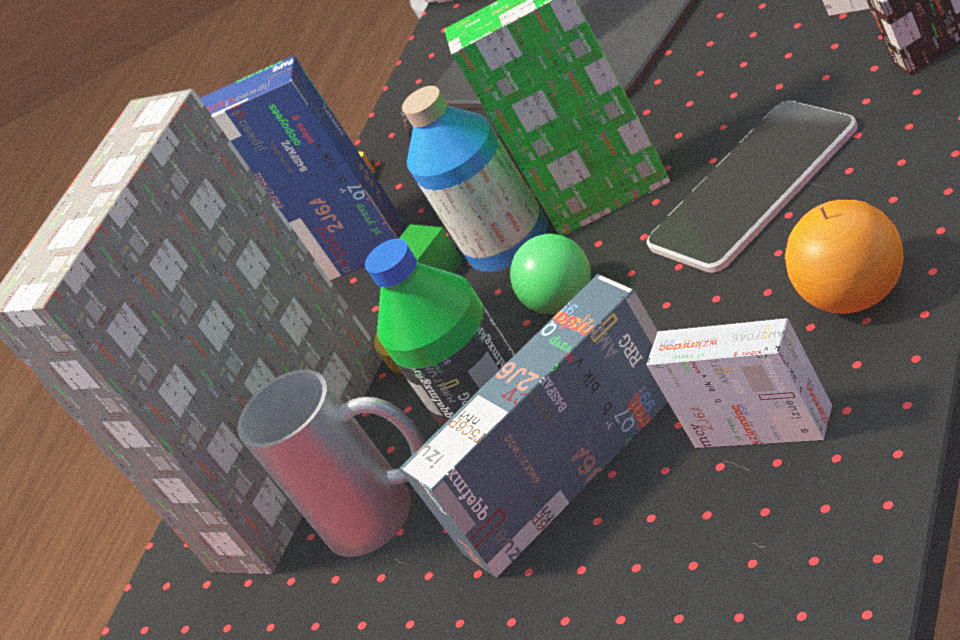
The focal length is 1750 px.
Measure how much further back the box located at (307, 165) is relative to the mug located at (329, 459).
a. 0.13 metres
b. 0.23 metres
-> b
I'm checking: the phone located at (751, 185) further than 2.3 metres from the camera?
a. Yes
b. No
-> b
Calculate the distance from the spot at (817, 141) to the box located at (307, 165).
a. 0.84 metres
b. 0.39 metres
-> b
